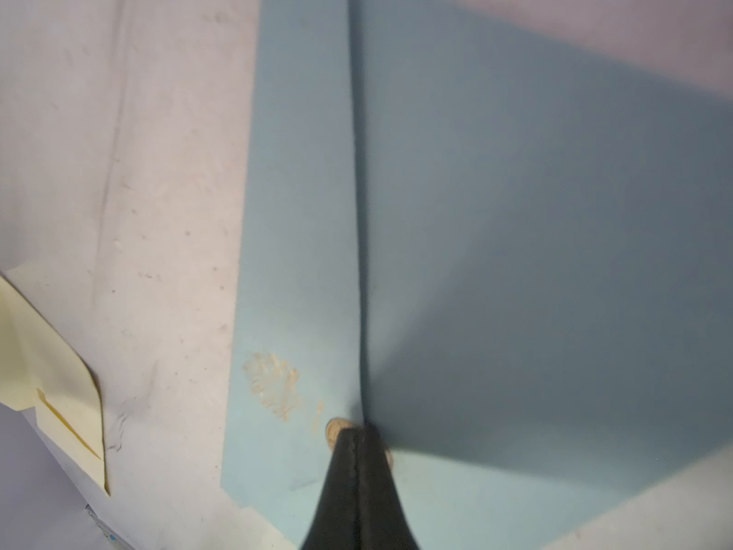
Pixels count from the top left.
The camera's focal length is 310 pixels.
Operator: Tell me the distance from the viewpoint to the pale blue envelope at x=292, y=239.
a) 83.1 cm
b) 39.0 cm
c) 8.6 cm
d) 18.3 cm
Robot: c
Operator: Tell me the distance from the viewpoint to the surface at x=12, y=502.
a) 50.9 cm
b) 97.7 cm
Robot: a
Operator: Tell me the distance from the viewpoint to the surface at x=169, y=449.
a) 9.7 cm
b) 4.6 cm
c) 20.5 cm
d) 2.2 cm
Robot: c
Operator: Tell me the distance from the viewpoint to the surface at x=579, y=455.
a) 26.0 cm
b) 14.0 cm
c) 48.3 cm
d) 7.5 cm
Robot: d
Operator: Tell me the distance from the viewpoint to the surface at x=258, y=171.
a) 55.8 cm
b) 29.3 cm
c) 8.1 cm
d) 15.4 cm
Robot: c
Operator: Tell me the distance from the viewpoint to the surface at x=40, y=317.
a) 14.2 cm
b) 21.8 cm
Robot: b
